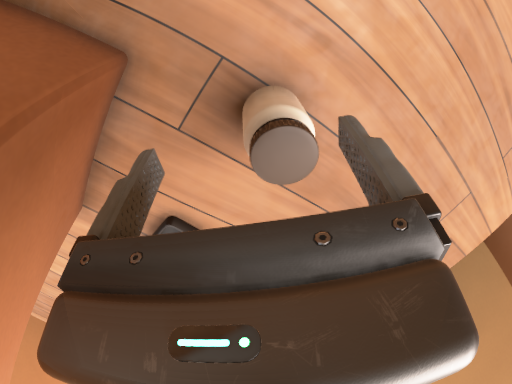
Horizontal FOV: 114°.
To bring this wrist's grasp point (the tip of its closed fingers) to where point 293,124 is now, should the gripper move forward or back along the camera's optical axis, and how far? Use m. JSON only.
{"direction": "forward", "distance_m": 0.020}

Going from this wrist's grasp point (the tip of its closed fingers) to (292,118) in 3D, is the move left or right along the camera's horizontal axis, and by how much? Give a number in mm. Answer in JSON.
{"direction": "right", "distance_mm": 33}

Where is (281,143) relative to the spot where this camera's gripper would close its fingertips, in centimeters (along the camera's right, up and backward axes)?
(2.4, 0.6, -2.7)

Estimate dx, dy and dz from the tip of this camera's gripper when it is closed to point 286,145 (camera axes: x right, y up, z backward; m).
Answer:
(0.028, 0.005, -0.028)

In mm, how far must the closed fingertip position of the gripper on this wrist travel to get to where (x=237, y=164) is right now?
142

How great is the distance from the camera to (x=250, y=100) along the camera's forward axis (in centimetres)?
22.6

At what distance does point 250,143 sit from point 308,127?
4.7 centimetres

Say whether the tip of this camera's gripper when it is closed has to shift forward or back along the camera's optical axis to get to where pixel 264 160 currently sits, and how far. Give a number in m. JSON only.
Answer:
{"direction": "forward", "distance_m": 0.035}

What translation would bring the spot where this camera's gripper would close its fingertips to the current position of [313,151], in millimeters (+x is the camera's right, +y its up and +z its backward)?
(48, 1, -32)

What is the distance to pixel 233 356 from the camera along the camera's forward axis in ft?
0.134

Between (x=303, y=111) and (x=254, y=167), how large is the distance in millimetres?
60

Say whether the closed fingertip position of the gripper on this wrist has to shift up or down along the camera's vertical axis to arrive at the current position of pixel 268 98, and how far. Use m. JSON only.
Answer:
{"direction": "up", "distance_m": 0.049}

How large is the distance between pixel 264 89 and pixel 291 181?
9.3 centimetres

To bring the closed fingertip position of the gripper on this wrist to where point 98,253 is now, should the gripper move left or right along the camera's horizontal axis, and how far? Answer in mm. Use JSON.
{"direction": "left", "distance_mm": 43}

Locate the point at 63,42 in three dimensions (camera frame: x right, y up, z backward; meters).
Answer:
(-0.158, 0.123, -0.144)

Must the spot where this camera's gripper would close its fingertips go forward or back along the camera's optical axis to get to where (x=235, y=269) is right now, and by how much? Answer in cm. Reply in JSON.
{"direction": "back", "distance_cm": 9.2}

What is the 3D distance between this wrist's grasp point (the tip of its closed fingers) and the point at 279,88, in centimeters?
10.6

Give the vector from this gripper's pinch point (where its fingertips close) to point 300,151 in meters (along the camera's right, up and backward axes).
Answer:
(0.038, 0.001, -0.032)

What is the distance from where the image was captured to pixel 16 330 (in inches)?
5.40

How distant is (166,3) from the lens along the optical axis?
0.178 metres
